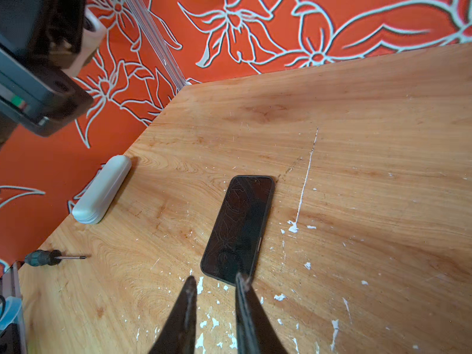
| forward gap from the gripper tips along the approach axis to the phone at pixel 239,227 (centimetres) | 16 |
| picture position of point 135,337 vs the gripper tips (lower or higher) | lower |
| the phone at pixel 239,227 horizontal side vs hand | right |
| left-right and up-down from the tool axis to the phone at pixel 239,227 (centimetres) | 3 to the right, 10 down |
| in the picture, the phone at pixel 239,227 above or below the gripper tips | above |
